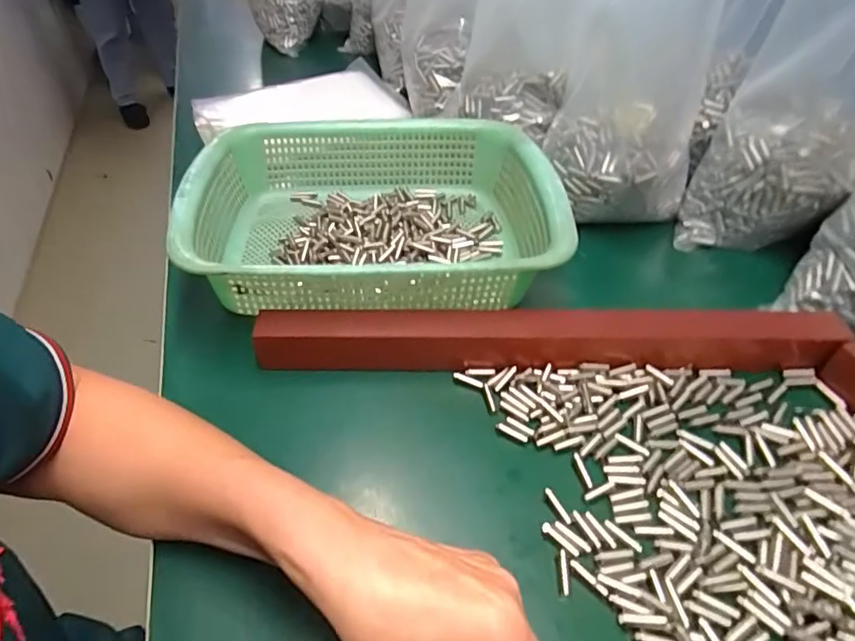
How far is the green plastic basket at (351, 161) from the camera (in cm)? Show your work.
Edge pixels: (167, 223), (571, 210)
Actual size ~ 34.7 cm
Size in the image = sqrt((571 - 167)**2 + (223 - 210)**2) = 404 px
Focal length ~ 520 px
Distance = focal length * actual size / size in the image = 520 * 34.7 / 404 = 44.7 cm
